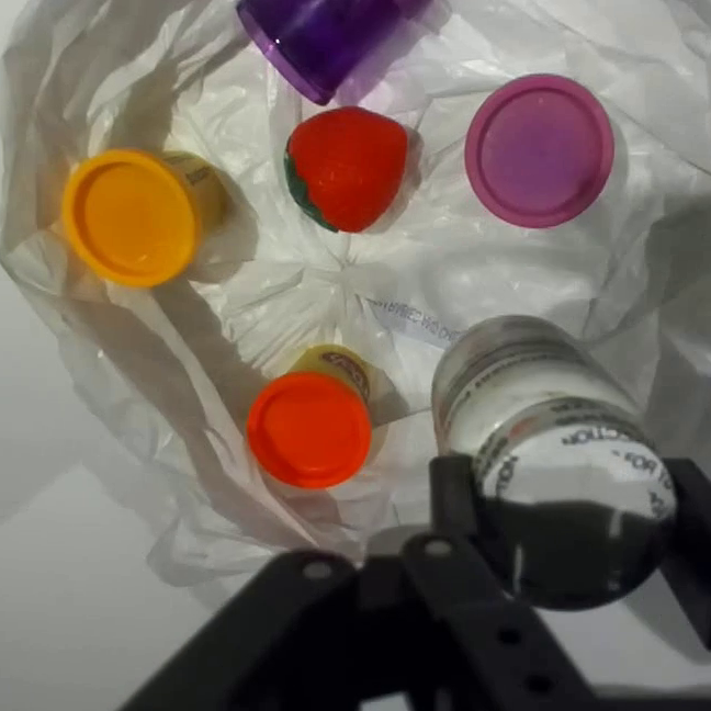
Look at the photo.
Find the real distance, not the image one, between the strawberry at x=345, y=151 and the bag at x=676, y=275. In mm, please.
Roughly 144mm in a straight line.

